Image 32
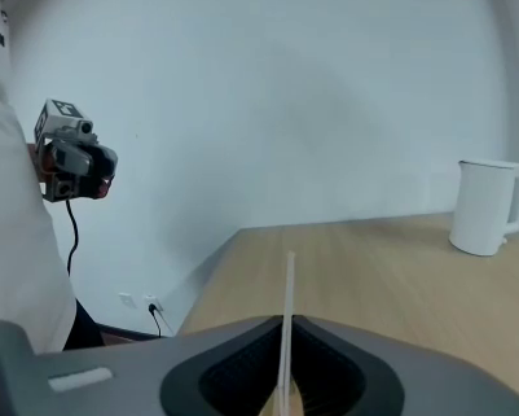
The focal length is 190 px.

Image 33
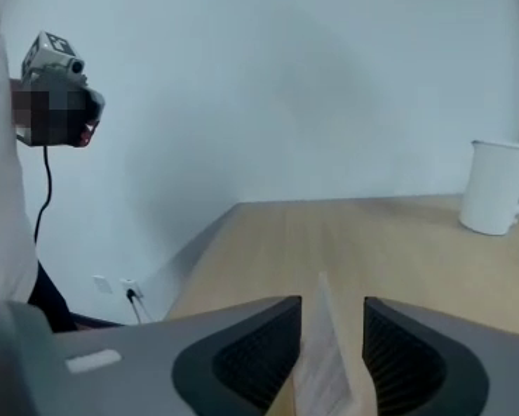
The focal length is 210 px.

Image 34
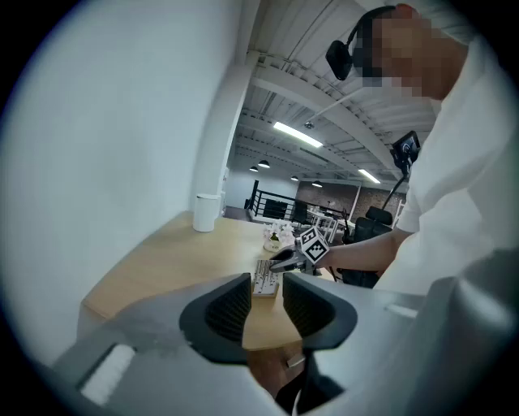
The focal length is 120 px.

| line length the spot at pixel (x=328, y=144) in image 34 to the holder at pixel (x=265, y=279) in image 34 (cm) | 388.2 |
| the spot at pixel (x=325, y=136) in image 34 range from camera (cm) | 268.7 |
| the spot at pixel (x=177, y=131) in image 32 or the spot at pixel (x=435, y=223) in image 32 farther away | spot at pixel (x=177, y=131) in image 32 |
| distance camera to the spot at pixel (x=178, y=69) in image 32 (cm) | 58.2 |
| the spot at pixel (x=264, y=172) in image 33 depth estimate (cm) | 65.1 |
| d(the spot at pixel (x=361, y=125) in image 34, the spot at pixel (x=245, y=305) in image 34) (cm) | 312.1 |
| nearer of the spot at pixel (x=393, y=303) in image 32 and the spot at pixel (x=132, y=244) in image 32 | spot at pixel (x=393, y=303) in image 32 |
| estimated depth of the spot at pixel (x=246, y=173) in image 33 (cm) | 66.2 |
